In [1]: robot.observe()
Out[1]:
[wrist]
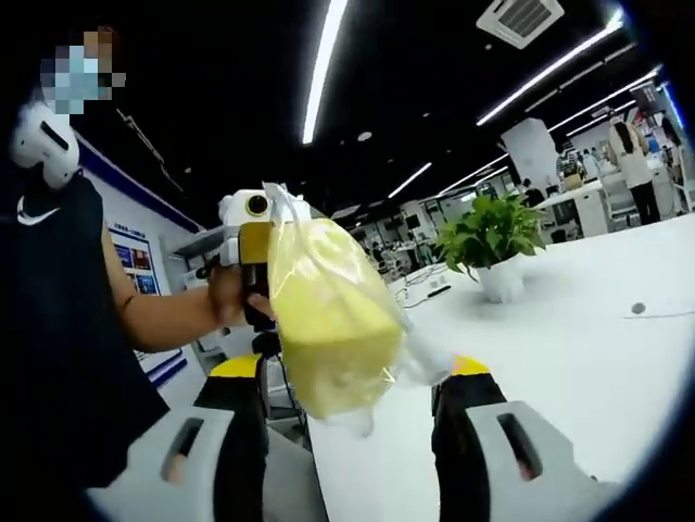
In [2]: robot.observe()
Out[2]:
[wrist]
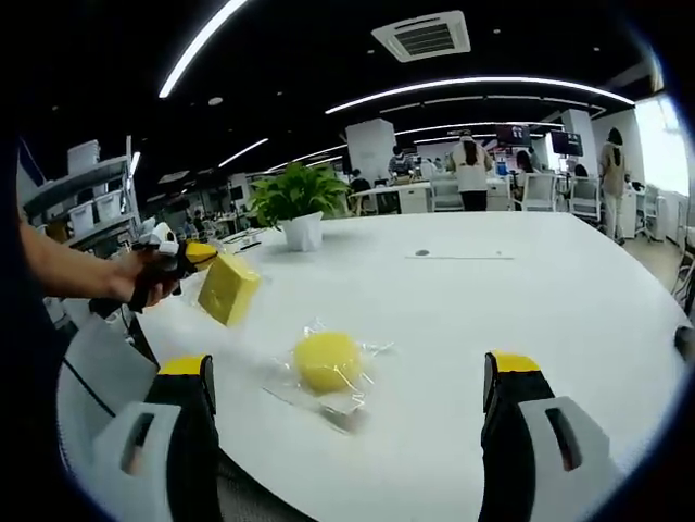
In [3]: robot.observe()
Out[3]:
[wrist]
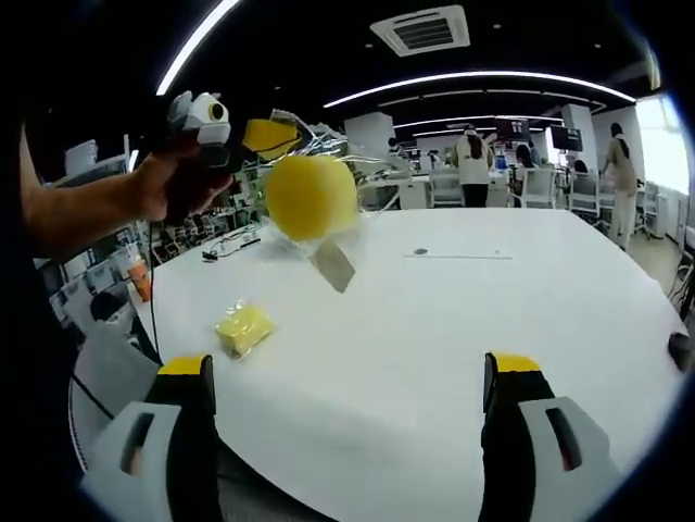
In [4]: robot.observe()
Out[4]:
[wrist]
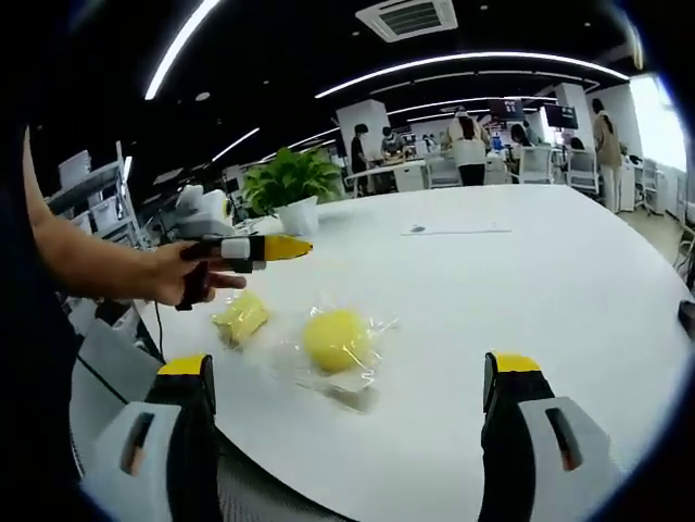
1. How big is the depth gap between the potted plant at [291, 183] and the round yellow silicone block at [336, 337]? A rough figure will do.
Around 47 cm.
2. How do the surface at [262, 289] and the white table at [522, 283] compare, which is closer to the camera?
The white table at [522, 283].
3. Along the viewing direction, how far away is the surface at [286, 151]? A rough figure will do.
Around 70 cm.
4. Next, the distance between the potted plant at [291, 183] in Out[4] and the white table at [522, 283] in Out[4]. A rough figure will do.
Around 69 cm.
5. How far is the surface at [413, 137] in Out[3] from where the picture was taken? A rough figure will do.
Around 550 cm.
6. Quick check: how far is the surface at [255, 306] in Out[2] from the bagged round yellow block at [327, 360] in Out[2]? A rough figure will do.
Around 31 cm.
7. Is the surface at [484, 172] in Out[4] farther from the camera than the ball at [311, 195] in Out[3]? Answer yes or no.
Yes.
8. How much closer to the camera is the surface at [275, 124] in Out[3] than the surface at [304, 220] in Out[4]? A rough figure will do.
64 cm.
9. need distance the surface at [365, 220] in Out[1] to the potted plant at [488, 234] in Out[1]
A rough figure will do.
Around 552 cm.
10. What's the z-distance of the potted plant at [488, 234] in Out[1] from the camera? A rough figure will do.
Around 52 cm.
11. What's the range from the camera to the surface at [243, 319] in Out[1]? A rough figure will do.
Around 26 cm.
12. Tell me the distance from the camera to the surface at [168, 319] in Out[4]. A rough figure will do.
Around 48 cm.
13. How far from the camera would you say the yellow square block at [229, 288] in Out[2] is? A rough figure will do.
Around 26 cm.
